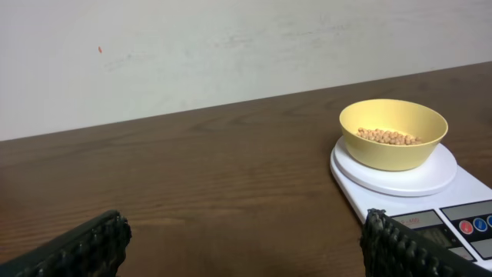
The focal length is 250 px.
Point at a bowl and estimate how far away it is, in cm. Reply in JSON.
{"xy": [393, 134], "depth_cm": 33.2}
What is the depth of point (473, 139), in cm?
38.5
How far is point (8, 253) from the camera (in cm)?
28.6
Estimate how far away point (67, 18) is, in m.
0.464
